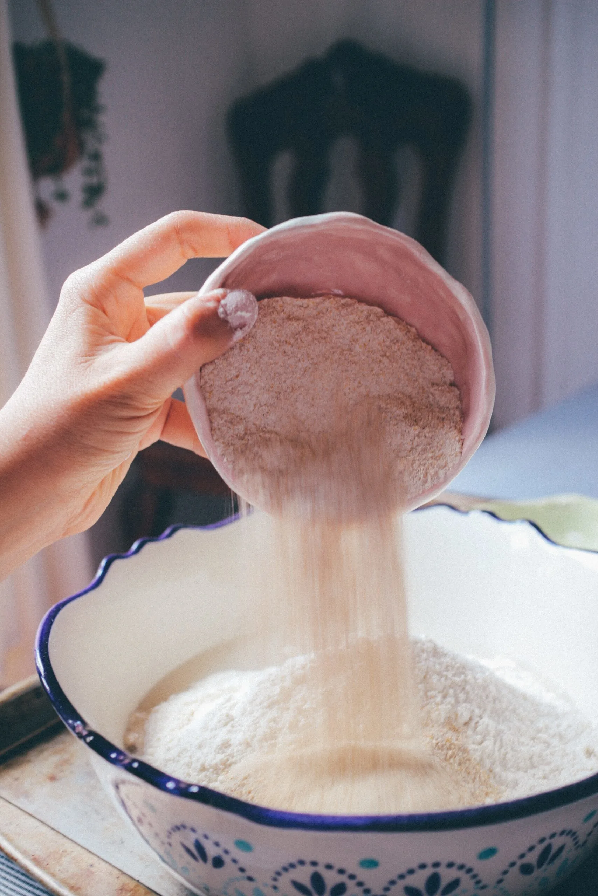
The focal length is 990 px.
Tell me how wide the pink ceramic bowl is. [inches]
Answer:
I'd say 5.0 inches.
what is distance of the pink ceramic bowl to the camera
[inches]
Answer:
Approximately 16.5 inches.
